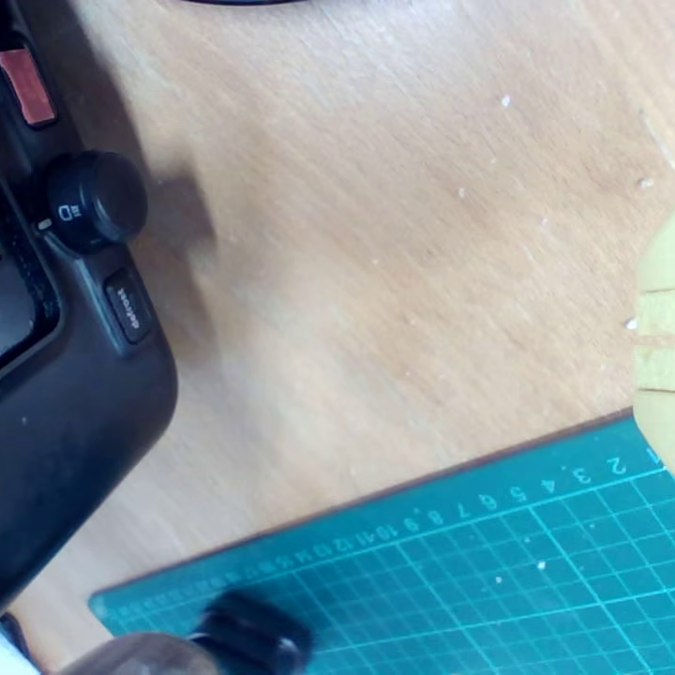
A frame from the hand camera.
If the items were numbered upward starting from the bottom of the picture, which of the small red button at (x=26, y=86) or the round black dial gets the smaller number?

the round black dial

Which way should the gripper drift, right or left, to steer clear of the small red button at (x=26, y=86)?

right

